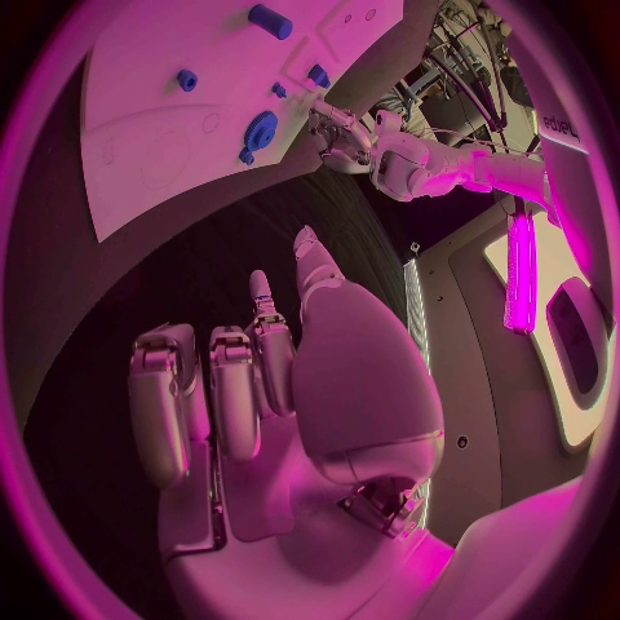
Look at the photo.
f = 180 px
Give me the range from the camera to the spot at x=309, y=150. 0.461 metres.
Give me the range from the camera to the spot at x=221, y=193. 0.284 metres.
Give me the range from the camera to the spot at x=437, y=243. 2.113 metres.
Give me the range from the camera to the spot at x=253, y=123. 0.188 metres.
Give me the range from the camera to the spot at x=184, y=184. 0.178 metres.
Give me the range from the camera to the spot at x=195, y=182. 0.196 metres.
